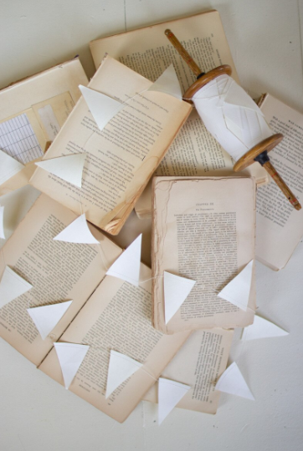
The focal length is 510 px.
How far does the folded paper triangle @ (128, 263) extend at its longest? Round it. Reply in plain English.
It's 6 centimetres long.
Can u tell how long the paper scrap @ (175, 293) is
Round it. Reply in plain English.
6 centimetres or so.
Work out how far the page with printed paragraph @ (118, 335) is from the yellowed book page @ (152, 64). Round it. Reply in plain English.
They're about 34 centimetres apart.
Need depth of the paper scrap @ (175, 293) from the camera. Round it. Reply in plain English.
It's 61 centimetres away.
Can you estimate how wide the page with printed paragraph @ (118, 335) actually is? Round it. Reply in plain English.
Best guess: 14 centimetres.
